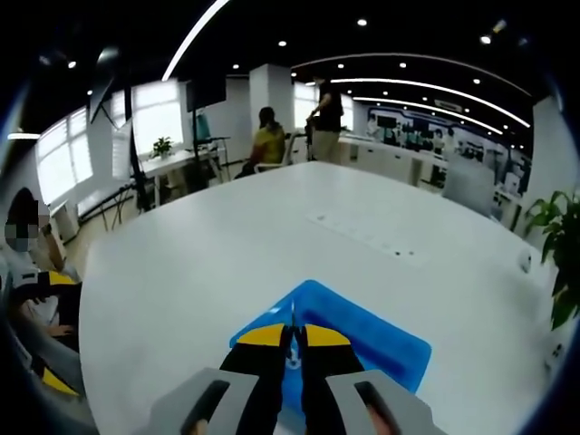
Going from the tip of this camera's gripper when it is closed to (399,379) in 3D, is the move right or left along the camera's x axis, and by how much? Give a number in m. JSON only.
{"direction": "right", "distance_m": 0.116}

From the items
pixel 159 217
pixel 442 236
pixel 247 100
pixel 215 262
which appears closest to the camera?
pixel 215 262

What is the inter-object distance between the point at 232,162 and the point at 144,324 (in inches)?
187.72

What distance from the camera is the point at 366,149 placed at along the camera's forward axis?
2.318 m

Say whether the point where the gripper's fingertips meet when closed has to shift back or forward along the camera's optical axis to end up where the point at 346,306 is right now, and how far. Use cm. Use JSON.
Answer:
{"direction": "forward", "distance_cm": 6.5}

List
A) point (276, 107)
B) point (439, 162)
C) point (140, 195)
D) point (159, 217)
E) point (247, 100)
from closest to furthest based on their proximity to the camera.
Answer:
point (159, 217) < point (140, 195) < point (439, 162) < point (276, 107) < point (247, 100)

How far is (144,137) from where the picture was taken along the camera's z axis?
2.811 m

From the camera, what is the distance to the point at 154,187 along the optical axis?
1606mm

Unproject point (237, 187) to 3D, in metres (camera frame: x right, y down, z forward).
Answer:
(-0.206, -0.165, 0.690)

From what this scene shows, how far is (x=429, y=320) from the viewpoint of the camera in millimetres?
204

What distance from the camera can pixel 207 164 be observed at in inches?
82.87

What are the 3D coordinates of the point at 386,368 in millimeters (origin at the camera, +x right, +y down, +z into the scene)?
(107, 157, 157)

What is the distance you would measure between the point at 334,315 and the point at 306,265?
4.97 inches

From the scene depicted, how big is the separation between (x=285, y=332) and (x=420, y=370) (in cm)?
14.8

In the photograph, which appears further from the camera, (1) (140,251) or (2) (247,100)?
(2) (247,100)

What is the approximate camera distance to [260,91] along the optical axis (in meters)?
3.219

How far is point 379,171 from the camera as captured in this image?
2306 millimetres

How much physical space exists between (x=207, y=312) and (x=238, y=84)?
16.680ft

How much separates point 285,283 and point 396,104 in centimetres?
636.8

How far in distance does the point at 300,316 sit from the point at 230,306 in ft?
0.325

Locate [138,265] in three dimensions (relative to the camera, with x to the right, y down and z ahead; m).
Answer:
(-0.326, 0.074, 0.304)

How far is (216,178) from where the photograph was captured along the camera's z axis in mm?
2207

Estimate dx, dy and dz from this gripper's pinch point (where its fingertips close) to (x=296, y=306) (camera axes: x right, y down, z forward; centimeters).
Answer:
(0.1, 2.9, 9.1)

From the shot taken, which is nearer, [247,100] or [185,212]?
[185,212]

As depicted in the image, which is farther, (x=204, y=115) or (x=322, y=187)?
(x=204, y=115)

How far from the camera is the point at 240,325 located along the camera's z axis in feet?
0.721

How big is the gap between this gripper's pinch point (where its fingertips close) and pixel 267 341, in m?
0.051
